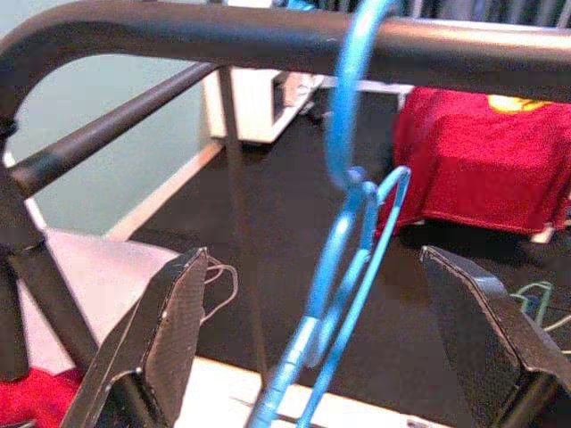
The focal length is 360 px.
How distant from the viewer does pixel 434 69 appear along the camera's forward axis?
0.095 meters

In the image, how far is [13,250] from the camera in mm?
156

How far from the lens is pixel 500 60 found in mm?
91

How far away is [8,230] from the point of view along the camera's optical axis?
5.99 inches

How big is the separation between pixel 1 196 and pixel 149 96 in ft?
0.382

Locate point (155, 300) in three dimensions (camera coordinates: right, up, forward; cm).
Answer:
(-2.9, -2.1, 8.0)

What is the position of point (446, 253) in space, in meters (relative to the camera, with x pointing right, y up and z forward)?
(0.045, -0.013, 0.100)

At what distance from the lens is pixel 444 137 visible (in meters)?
1.199

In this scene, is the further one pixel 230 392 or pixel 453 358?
pixel 230 392

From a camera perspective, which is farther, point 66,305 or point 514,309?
point 66,305

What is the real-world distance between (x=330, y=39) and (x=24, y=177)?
5.60 inches

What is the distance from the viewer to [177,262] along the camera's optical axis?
9.7 centimetres

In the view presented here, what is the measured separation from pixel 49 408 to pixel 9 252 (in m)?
0.091

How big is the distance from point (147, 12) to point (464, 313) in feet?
0.394

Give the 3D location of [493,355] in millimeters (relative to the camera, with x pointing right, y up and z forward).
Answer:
(42, -29, 72)

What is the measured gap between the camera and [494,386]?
71 millimetres

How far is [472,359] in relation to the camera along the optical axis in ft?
0.262

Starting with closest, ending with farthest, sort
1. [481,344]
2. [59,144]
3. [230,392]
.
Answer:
[481,344] < [59,144] < [230,392]

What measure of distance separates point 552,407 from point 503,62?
3.05 inches

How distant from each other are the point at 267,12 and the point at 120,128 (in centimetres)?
14.0

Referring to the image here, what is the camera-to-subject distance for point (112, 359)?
0.068 meters

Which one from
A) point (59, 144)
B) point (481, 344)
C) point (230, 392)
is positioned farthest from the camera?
point (230, 392)
